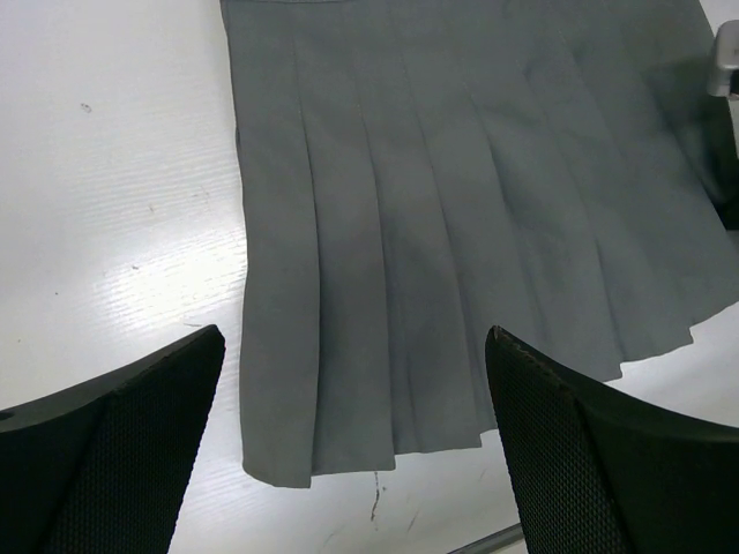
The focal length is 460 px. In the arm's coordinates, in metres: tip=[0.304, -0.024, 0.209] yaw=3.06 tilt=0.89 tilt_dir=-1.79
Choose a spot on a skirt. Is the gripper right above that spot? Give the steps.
Skirt: pixel (465, 166)
Spot straight below the gripper: (320, 303)
Gap right in the picture ≈ 0.112 m
Gap up in the picture ≈ 0.106 m
Picture right, in the arm's axes = (cos(yaw), sin(yaw)) = (cos(3.06), sin(3.06)) = (-0.997, 0.082)
Picture up, in the arm's axes = (-sin(yaw), cos(yaw)) = (-0.082, -0.997)
Move = gap right · picture right + gap up · picture up = 0.112 · (-0.997, 0.082) + 0.106 · (-0.082, -0.997) = (-0.120, -0.096) m
Goal = tip + move = (0.304, -0.024) + (-0.120, -0.096) = (0.184, -0.120) m
Length of the move = √((-0.120)² + (-0.096)²) = 0.154 m
Lined up (within 0.02 m)? 0.154 ≥ 0.02, so no
